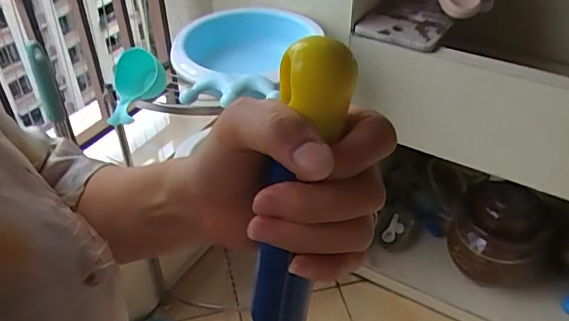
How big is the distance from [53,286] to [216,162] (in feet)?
0.303

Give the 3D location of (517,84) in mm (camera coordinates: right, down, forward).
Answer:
(464, -152, 1032)

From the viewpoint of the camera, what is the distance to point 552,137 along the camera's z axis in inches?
41.42

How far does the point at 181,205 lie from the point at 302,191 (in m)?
0.086

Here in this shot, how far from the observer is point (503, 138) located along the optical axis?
113.1 cm

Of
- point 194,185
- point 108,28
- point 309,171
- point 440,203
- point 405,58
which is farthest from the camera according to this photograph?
point 440,203

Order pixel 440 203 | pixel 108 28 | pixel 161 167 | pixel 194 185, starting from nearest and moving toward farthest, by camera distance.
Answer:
pixel 194 185, pixel 161 167, pixel 108 28, pixel 440 203

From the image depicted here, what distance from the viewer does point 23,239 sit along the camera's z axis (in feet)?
0.768

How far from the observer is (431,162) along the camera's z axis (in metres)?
1.823

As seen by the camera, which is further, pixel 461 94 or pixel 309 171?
pixel 461 94

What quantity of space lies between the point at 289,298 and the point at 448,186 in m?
1.698

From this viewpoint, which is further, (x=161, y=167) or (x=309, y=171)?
(x=161, y=167)

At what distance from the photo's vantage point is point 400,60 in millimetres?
1121

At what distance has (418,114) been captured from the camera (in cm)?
120.6

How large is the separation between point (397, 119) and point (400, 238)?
1.847ft

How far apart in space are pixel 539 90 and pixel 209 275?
3.450 feet

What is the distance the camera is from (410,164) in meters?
1.810

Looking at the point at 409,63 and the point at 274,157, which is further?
the point at 409,63

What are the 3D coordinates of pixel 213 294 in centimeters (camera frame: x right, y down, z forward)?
(-21.8, 40.8, 158.2)

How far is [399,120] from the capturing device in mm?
1229

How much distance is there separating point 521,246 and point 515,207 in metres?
0.103

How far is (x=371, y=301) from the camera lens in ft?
5.109

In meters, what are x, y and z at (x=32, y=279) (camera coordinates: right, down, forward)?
(-0.112, 0.053, 0.230)
